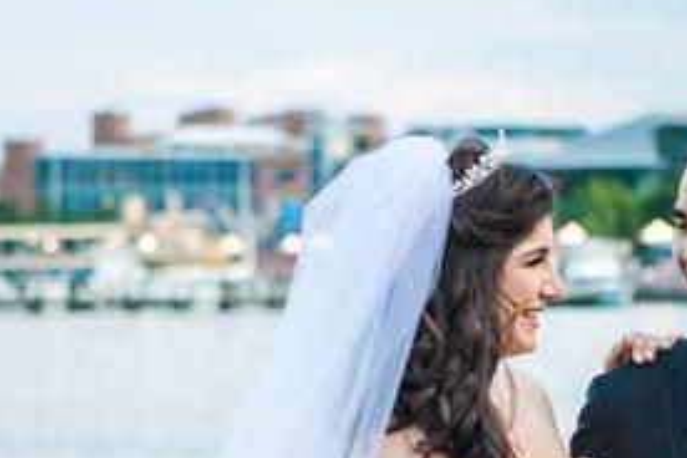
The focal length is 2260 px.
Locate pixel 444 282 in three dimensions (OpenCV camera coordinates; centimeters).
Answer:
(16, 9, 364)

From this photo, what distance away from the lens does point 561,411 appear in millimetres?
35455

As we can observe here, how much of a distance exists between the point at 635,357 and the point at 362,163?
584 mm

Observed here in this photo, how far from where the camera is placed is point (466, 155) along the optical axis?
377cm

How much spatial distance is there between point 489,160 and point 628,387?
467 mm

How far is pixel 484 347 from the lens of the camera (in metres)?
3.54

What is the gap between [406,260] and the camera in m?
3.70

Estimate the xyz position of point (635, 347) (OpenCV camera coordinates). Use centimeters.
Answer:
(51, 21, 396)

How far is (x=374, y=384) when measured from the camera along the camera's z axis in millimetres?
3688

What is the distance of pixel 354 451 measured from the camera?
365 centimetres

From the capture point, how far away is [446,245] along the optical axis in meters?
3.67

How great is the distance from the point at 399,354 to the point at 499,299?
0.62 ft

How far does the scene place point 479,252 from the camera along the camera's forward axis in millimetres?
3622

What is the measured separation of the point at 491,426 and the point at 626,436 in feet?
1.28

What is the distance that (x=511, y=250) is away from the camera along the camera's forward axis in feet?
11.9

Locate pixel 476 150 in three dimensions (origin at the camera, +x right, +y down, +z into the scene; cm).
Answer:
(22, -13, 378)

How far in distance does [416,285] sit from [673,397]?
18.7 inches
